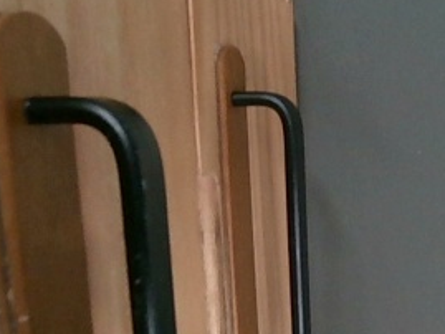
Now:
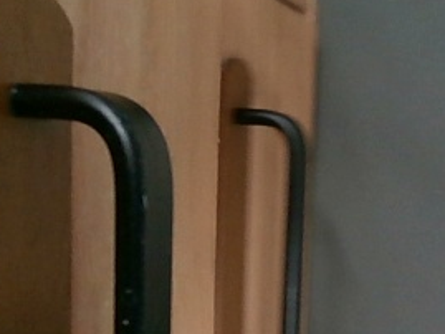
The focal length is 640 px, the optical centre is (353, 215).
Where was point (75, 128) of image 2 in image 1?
[77, 129]
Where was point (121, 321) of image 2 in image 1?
[133, 283]
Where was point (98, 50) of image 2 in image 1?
[86, 59]
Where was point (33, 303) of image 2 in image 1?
[59, 275]
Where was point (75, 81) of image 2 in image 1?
[71, 90]
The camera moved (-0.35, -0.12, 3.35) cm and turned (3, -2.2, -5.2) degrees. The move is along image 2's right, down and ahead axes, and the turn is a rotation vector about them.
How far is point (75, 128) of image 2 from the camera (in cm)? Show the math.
In image 1: (77, 129)
Lens distortion: small
Corrected for the turn = (77, 129) rotated by (-3, 2.2, 5.2) degrees = (115, 141)
Disparity in x = 115 - 75 = 40 px
Pixels from centre = 115 - 353 = -238 px
Depth = (focal length * move right - pixels from centre * move ahead) / disparity = (640 * (-0.35) - (-238) * 3.35) / 40 = (-224 - (-797.3)) / 40 = 573.3 / 40 = 14.3 cm
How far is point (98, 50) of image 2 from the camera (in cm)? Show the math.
In image 1: (86, 59)
Lens distortion: small
Corrected for the turn = (86, 59) rotated by (-3, 2.2, 5.2) degrees = (131, 74)
Disparity in x = 131 - 98 = 33 px
Pixels from centre = 131 - 353 = -222 px
Depth = (focal length * move right - pixels from centre * move ahead) / disparity = (640 * (-0.35) - (-222) * 3.35) / 33 = (-224 - (-743.7)) / 33 = 519.7 / 33 = 15.7 cm
